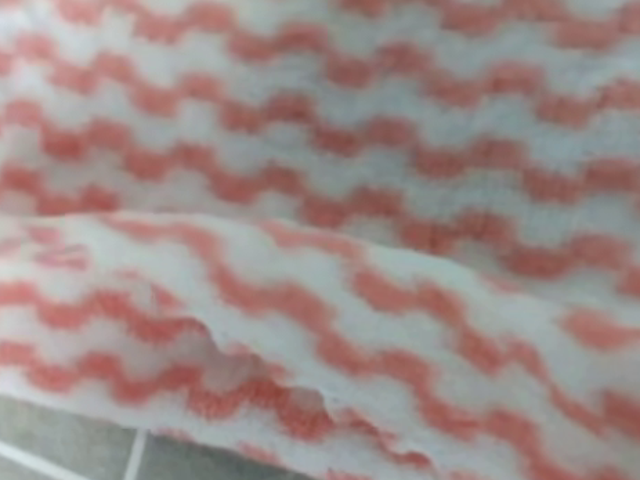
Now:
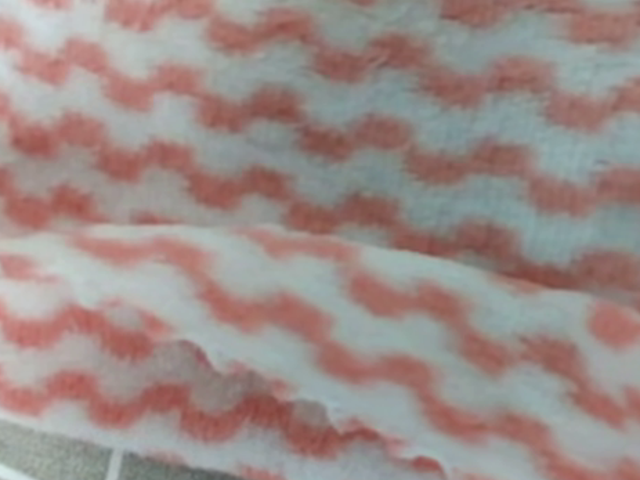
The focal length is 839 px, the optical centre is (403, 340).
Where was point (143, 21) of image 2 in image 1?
[168, 35]
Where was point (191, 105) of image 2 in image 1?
[213, 111]
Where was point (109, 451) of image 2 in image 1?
[132, 436]
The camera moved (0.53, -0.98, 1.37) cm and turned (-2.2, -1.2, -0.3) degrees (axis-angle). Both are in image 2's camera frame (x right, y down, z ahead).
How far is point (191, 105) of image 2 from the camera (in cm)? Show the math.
In image 1: (213, 111)
Lens distortion: small
Corrected for the turn = (213, 111) rotated by (2.2, 1.2, 0.3) degrees = (231, 76)
Parallax in x = 231 - 191 = 40 px
Pixels from centre = 231 - 403 = -172 px
Depth = (focal length * move right - pixels from centre * move ahead) / parallax = (839 * 0.53 - (-172) * 1.37) / 40 = (444.67 - (-235.64)) / 40 = 680.31 / 40 = 17.0 cm
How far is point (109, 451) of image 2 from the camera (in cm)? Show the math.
In image 1: (132, 436)
Lens distortion: small
Corrected for the turn = (132, 436) rotated by (2.2, 1.2, 0.3) degrees = (152, 402)
Parallax in y = 402 - 451 = -49 px
Pixels from centre = 402 - 340 = 62 px
Depth = (focal length * move down - pixels from centre * move ahead) / parallax = (839 * (-0.98) - 62 * 1.37) / (-49) = (-822.22 - 84.94) / (-49) = -907.16 / (-49) = 18.5 cm
